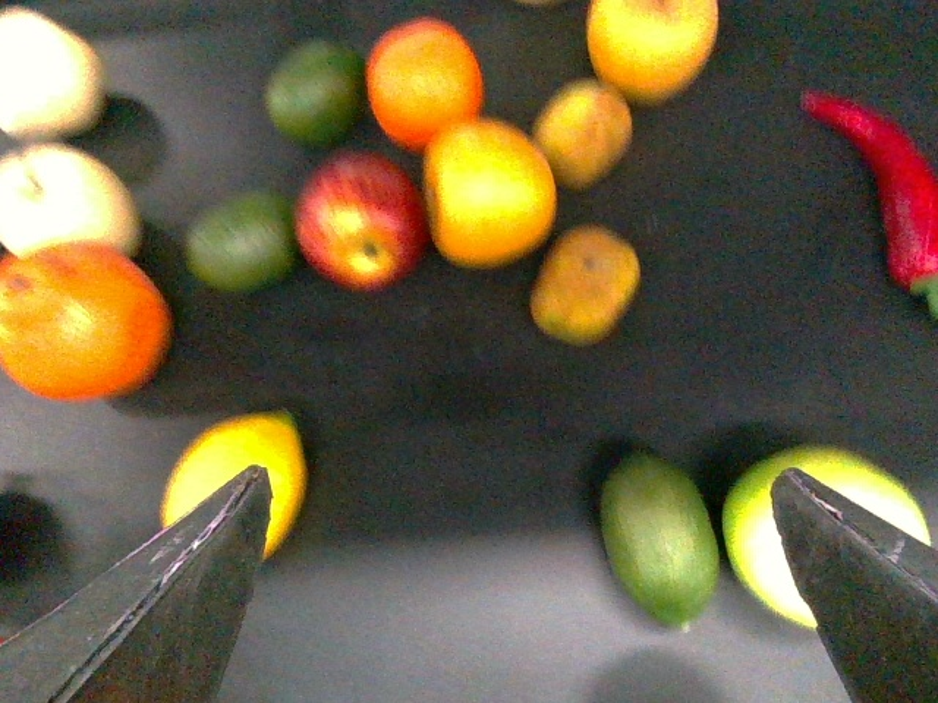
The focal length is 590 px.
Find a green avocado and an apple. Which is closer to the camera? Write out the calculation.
Green avocado: pixel (660, 538), depth ≈ 25.3 cm
Apple: pixel (362, 220), depth ≈ 30.7 cm
Comparison: 25.3 < 30.7
Answer: green avocado
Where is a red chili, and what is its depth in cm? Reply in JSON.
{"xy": [893, 176], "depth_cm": 33.5}
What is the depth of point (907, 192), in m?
0.327
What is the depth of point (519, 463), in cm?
32.0
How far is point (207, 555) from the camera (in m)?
0.079
